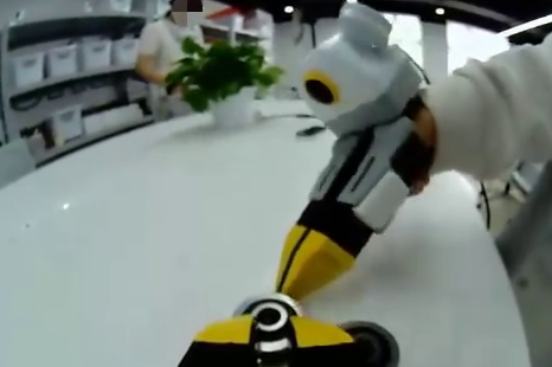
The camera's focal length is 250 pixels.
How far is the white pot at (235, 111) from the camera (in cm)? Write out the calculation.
Physical size: about 13.0 cm
Edges: (213, 117), (253, 104)
Size in pixels = sqrt((253 - 213)^2 + (117 - 104)^2) = 42 px
Depth = focal length * physical size / size in pixels = 250 * 13.0 / 42 = 77.4 cm
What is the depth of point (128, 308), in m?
0.152
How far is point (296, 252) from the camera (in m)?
0.155
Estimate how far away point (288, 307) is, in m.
0.132
